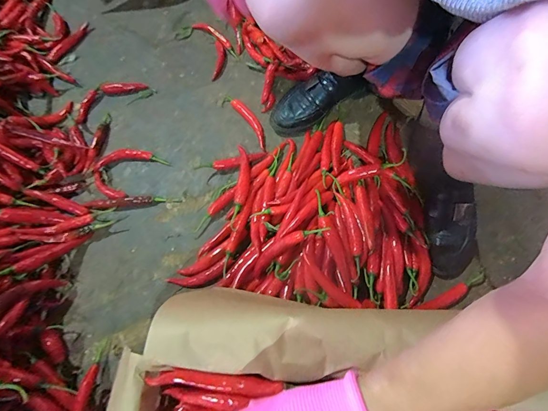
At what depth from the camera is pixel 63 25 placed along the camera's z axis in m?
0.81

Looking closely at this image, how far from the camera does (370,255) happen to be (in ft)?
1.74

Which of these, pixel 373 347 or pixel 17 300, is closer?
pixel 373 347

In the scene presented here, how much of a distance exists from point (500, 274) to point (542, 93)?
46.7cm

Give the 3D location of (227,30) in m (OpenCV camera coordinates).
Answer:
(-0.107, -0.412, 0.795)

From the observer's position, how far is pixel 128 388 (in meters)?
0.35

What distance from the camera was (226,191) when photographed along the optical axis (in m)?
0.63

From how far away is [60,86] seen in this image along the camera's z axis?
778mm

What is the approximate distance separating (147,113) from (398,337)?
2.107 feet

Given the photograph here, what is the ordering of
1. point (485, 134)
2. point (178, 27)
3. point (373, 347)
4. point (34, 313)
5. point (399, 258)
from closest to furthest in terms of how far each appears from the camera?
point (485, 134) < point (373, 347) < point (399, 258) < point (34, 313) < point (178, 27)

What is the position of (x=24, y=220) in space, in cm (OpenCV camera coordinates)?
(-42.7, 2.5, 61.2)

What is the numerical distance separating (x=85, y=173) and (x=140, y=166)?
10.5 centimetres

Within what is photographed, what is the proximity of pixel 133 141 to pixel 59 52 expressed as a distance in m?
0.30

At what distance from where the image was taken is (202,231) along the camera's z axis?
61.9cm

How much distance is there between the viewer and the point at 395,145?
2.029 ft

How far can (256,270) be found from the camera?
1.819ft

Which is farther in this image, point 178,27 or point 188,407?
point 178,27

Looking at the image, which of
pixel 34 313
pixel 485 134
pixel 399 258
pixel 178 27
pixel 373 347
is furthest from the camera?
pixel 178 27

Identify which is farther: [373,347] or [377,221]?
[377,221]

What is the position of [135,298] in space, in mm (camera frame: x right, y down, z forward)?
(-237, 160, 598)

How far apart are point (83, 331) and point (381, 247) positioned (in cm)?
52.2

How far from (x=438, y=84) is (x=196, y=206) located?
45.5cm

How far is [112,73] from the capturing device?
0.75 meters
